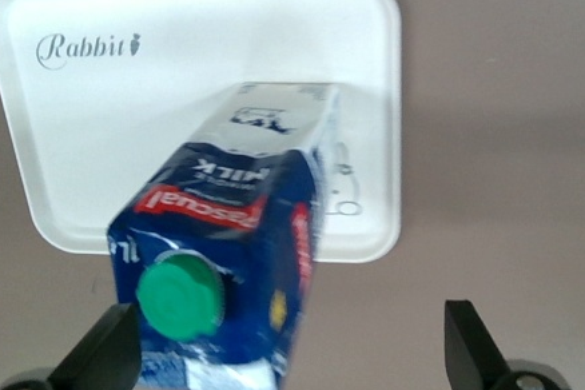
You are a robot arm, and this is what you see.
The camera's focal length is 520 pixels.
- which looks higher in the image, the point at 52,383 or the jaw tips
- the jaw tips
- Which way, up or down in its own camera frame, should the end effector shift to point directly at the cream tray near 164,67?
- up
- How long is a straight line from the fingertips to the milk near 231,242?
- ~4.0 centimeters
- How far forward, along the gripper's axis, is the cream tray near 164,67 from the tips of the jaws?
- ~22.8 centimeters
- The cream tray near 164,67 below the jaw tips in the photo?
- no
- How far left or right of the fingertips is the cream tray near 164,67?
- 10.6 centimeters left
